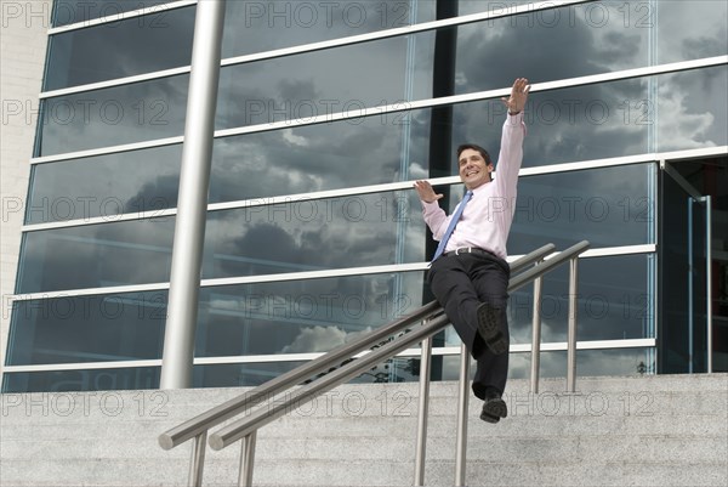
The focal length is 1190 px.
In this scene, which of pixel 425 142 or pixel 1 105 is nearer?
pixel 425 142

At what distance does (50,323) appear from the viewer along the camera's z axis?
13398 millimetres

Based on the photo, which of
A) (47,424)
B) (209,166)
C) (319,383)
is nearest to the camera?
(319,383)

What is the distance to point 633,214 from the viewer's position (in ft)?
33.2

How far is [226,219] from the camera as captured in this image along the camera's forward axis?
1238 centimetres

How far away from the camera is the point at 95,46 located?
46.2 ft

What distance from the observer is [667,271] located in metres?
9.98

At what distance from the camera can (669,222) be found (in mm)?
10109

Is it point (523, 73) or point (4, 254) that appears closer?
point (523, 73)

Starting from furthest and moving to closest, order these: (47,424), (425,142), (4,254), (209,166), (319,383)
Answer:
(4,254) > (425,142) > (209,166) > (47,424) > (319,383)

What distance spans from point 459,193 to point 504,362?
19.0ft

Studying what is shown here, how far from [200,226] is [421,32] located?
349cm

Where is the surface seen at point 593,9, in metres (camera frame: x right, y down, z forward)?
(2.10, -2.13, 10.88)

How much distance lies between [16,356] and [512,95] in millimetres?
9333

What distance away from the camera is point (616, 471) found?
5.02m

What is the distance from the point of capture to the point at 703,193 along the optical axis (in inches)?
404

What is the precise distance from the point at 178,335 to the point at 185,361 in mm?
209

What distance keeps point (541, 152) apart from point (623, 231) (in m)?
1.11

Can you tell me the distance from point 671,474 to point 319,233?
7.28 meters

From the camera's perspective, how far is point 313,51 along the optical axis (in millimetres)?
12422

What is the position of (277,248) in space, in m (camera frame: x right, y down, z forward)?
(-0.87, 0.05, 12.03)

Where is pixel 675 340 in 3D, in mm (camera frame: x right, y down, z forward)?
(2558, 798, 9812)
